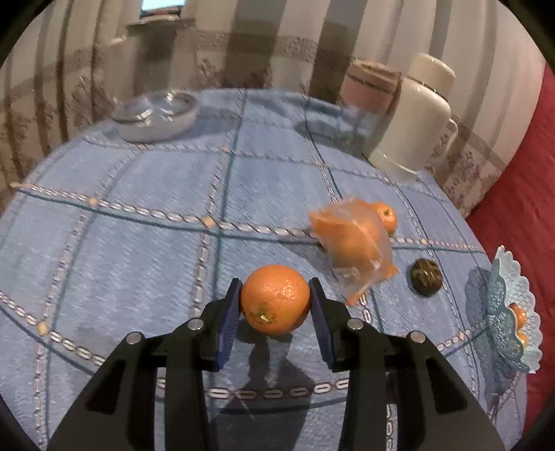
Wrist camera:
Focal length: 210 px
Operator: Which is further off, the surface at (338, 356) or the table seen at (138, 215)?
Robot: The table seen at (138, 215)
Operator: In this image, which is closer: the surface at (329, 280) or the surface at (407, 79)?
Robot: The surface at (329, 280)
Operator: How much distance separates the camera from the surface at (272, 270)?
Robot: 11.1cm
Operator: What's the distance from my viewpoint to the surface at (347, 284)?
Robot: 15.4cm
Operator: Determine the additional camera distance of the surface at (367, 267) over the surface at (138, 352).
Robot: 9.2cm
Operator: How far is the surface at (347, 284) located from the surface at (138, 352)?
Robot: 14.4cm
